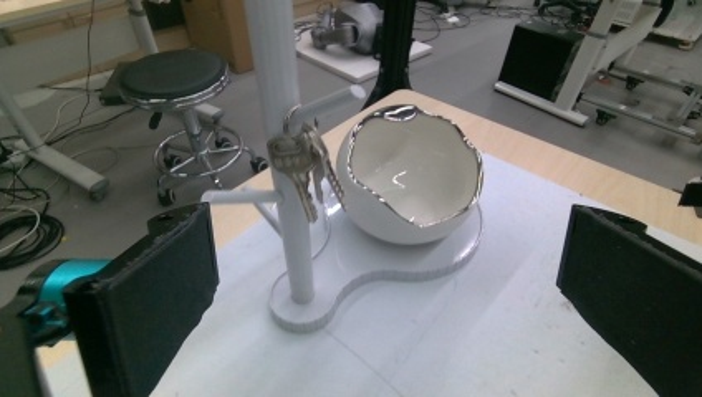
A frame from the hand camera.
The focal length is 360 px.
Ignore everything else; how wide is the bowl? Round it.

About 13 centimeters

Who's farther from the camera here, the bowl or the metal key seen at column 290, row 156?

The bowl

